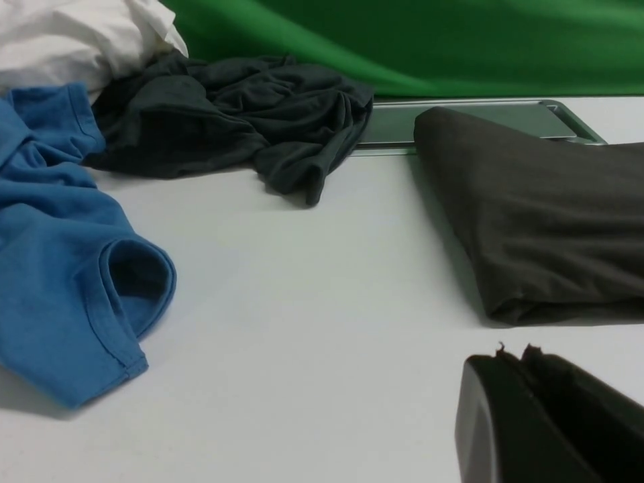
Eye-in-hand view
Quick one: how much further out is pixel (x=264, y=73) than pixel (x=416, y=288)? (Unit: inches) Leave out the unit. 6.4
From the camera's point of view, is pixel (x=282, y=196) or pixel (x=539, y=352) farther away? pixel (x=282, y=196)
Along the viewing direction, how far away is pixel (x=532, y=90)? (Unit: inches) Leave out the unit. 26.2
